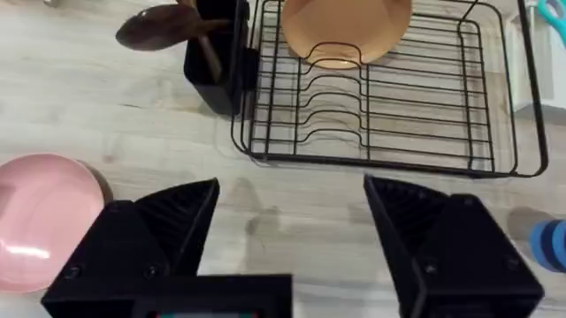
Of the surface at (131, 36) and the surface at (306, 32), the surface at (306, 32) is lower.
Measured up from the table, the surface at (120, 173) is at 0 cm.
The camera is 47 cm above the table.
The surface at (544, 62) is 4 cm above the table.
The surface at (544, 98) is 4 cm above the table.
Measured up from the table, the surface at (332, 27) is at 6 cm.
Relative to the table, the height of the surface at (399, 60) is 0 cm.
